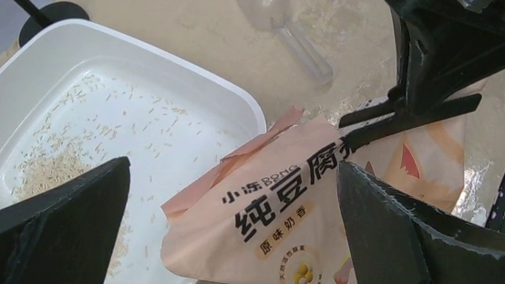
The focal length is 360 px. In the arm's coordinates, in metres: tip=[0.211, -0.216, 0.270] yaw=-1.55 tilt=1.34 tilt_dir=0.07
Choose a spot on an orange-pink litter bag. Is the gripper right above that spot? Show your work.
Orange-pink litter bag: pixel (257, 225)
Going straight down, the gripper lands at: (270, 217)
Gap right in the image ≈ -0.009 m
Gap up in the image ≈ -0.005 m
Image right, in the arm's axes = (cos(yaw), sin(yaw)) = (cos(-1.55), sin(-1.55)) = (0.021, -1.000)
Image up, in the arm's axes = (-sin(yaw), cos(yaw)) = (1.000, 0.021)
Move = gap right · image right + gap up · image up = -0.009 · (0.021, -1.000) + (-0.005) · (1.000, 0.021) = (-0.005, 0.009) m
New position = tip + move = (0.211, -0.216) + (-0.005, 0.009) = (0.206, -0.207) m
Length of the move = √((-0.005)² + 0.009²) = 0.010 m
Lined up (within 0.02 m)? 0.010 < 0.02, so yes
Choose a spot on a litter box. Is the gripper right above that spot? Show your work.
Litter box: pixel (88, 96)
Going straight down, the gripper lands at: (270, 217)
Gap right in the image ≈ -0.273 m
Gap up in the image ≈ 0.205 m
Image right, in the arm's axes = (cos(yaw), sin(yaw)) = (cos(-1.55), sin(-1.55)) = (0.021, -1.000)
Image up, in the arm's axes = (-sin(yaw), cos(yaw)) = (1.000, 0.021)
Move = gap right · image right + gap up · image up = -0.273 · (0.021, -1.000) + 0.205 · (1.000, 0.021) = (0.199, 0.277) m
New position = tip + move = (0.211, -0.216) + (0.199, 0.277) = (0.410, 0.061) m
Length of the move = √(0.199² + 0.277²) = 0.341 m
Lined up (within 0.02 m)? 0.341 ≥ 0.02, so no
